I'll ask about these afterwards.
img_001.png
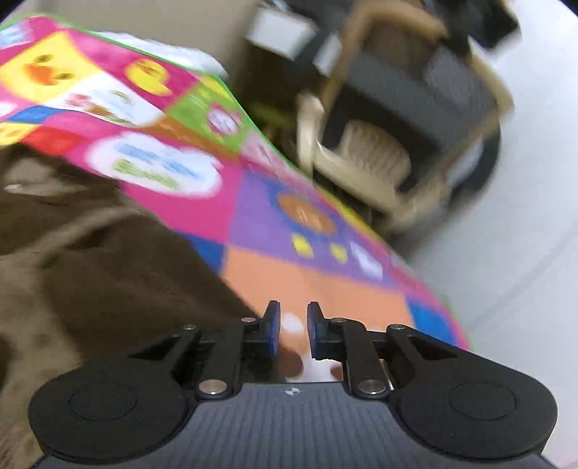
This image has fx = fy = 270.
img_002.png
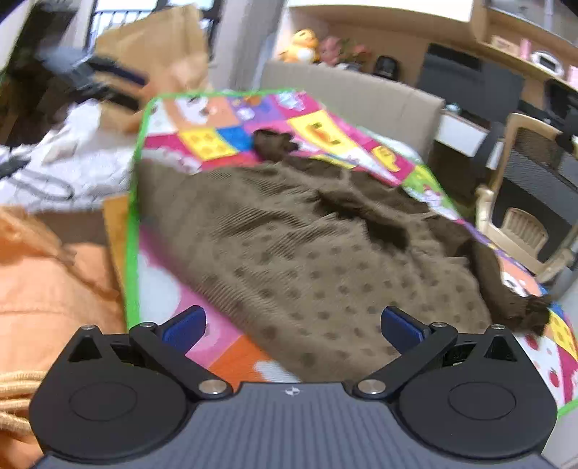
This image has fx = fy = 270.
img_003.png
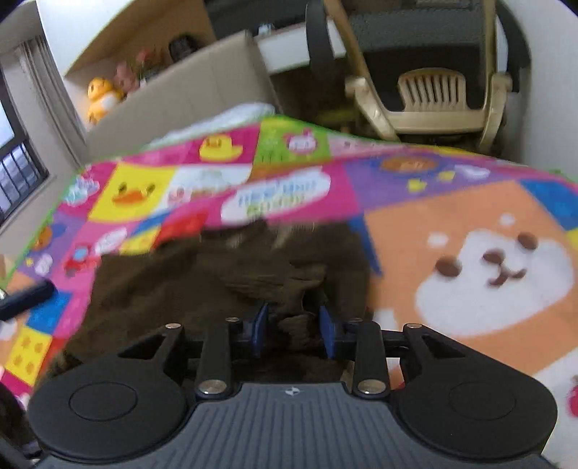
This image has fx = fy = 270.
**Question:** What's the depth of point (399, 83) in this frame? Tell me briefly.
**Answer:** The camera is 59.0 cm from point (399, 83).

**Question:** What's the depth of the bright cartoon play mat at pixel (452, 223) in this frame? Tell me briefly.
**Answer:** It's 21.5 cm away.

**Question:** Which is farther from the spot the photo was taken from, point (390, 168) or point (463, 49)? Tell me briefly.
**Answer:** Point (463, 49) is more distant.

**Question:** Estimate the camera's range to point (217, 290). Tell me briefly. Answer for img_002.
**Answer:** About 20.8 cm from the camera.

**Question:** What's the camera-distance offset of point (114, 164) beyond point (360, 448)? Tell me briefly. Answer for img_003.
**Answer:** Point (114, 164) is farther by 54.0 cm.

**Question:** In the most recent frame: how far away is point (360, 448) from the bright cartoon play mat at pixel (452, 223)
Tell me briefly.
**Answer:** It's about 22.8 cm.

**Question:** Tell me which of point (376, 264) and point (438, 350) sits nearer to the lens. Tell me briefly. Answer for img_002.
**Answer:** Should be point (438, 350).

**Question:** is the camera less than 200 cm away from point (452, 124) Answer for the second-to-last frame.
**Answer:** yes

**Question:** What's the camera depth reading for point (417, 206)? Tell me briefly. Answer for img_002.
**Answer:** Point (417, 206) sits about 43.4 cm away.

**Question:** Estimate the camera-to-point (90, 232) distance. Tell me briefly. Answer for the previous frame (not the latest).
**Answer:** Close to 26.4 cm.

